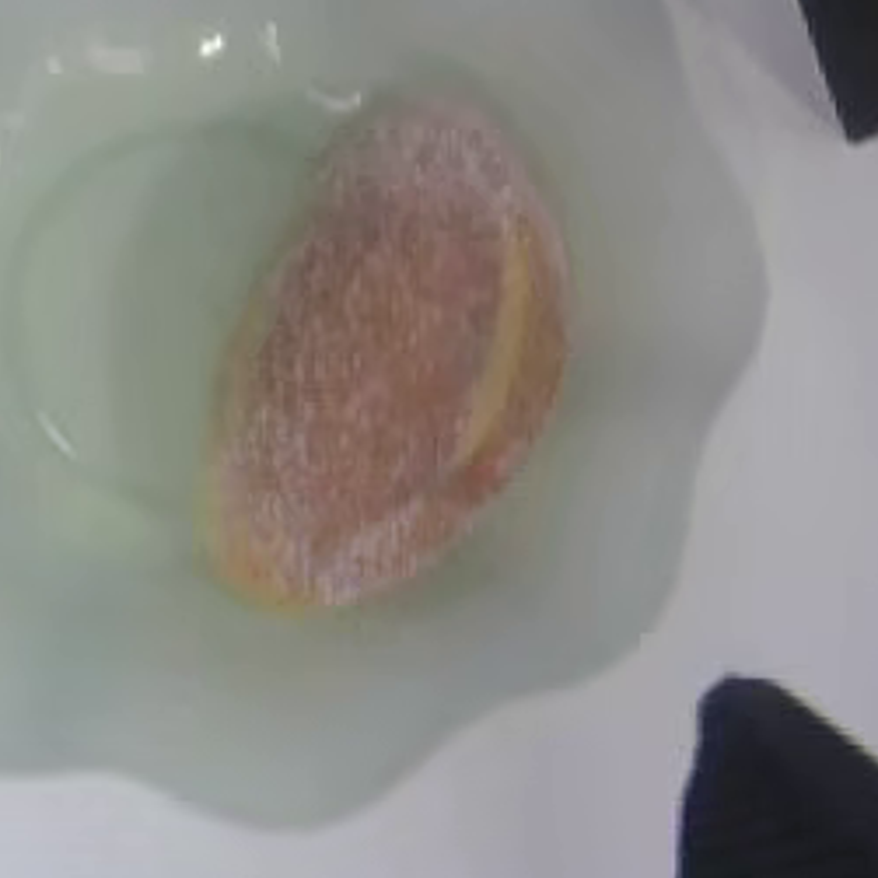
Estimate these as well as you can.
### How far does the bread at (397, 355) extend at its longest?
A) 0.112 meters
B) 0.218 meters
A

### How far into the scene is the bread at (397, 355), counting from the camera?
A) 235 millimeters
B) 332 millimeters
B

